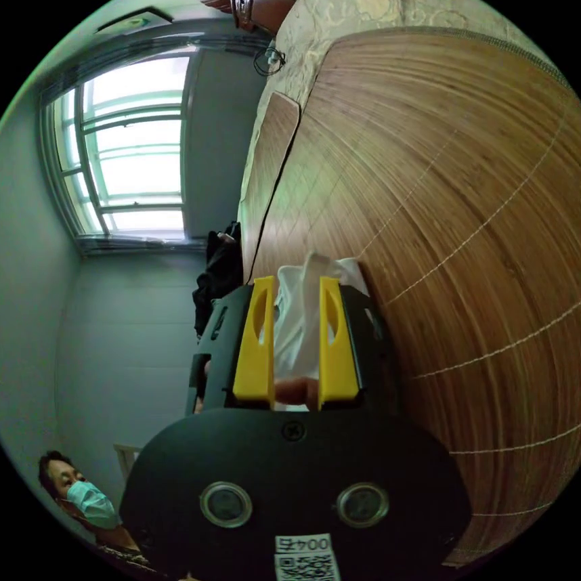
Operator: Of the point at (213, 293) and the point at (170, 208), which lies nearer to the camera?
Robot: the point at (213, 293)
Operator: The point at (284, 259) closer than 0.8 meters to the lens? Reply YES or NO.
Robot: YES
Operator: Please give distance of the point at (170, 208) from the point at (177, 203).
Robot: ~0.14 meters
